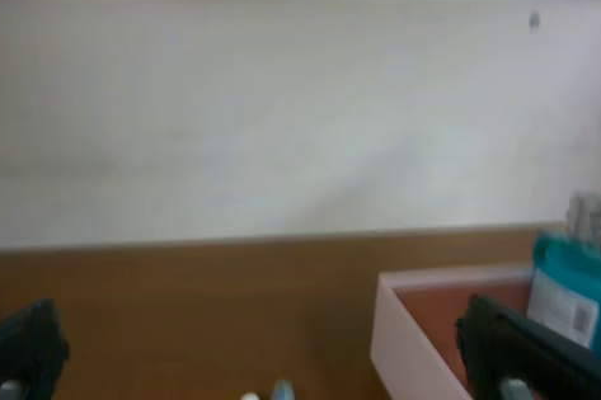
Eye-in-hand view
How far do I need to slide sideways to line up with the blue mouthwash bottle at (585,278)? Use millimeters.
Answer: 260 mm to the right
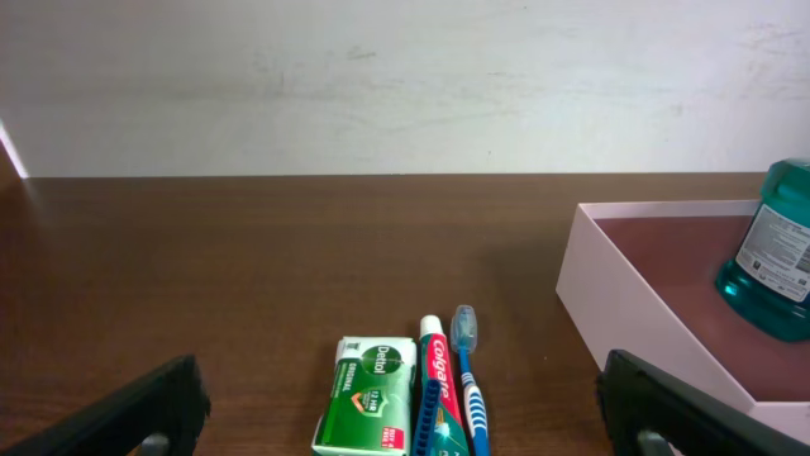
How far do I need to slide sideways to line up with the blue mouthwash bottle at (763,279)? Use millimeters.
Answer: 289 mm to the right
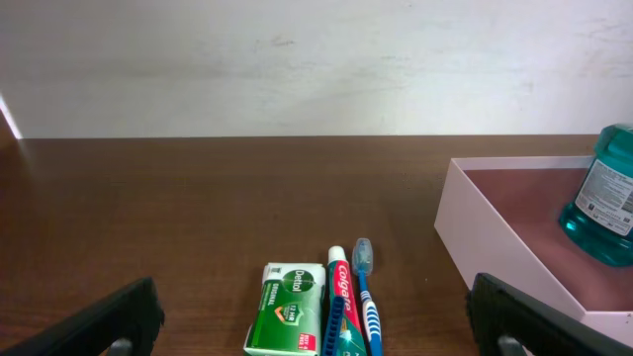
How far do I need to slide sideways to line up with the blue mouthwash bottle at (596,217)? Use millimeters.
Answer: 289 mm to the right
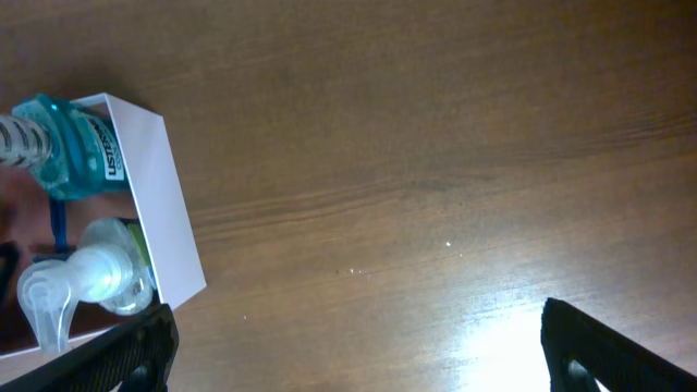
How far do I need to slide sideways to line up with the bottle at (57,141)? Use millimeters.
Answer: 202 mm to the left
